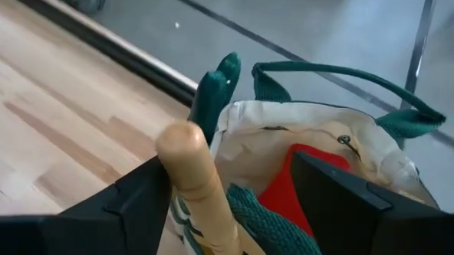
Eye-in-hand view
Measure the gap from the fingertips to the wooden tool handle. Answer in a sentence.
Distance is 35 millimetres.
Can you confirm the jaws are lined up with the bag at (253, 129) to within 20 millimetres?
no
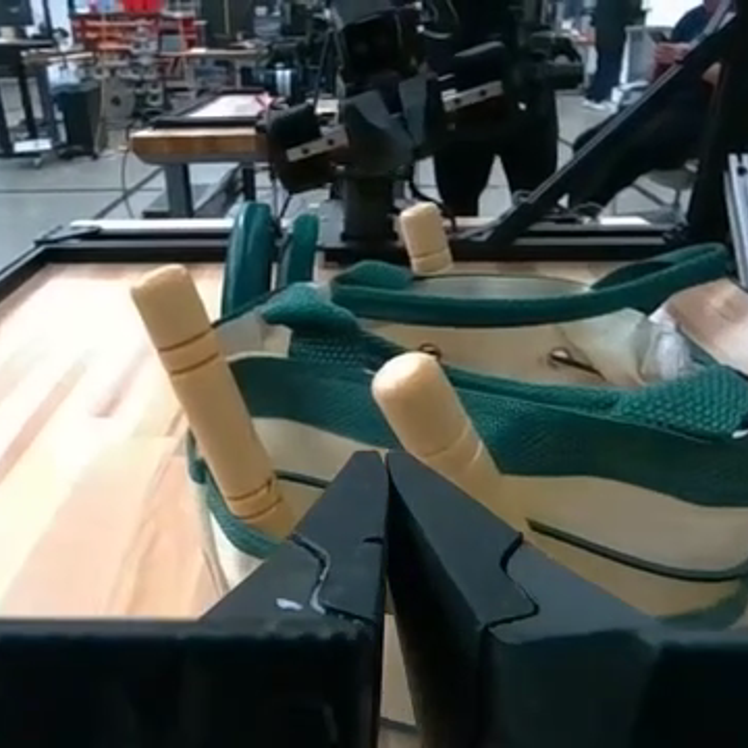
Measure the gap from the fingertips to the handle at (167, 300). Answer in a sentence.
Distance is 94 millimetres.
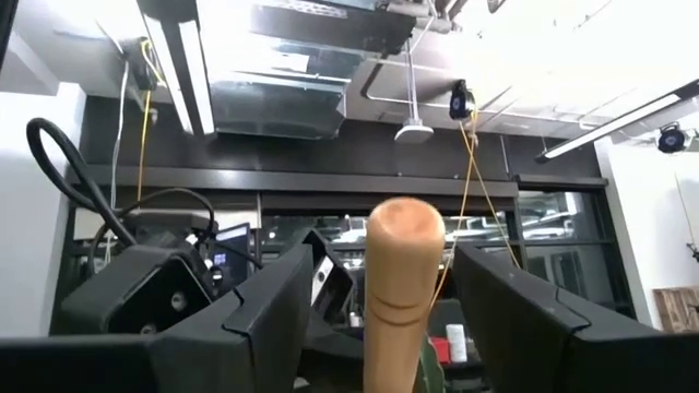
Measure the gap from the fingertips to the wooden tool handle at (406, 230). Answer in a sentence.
Distance is 34 millimetres.
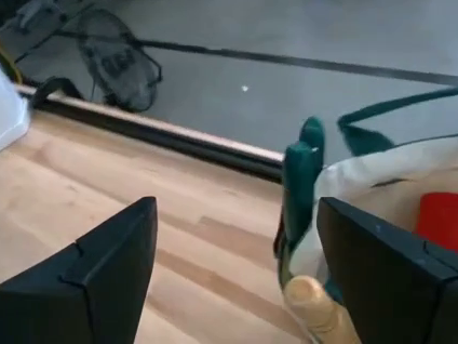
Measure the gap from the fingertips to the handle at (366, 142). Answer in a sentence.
Distance is 164 millimetres.
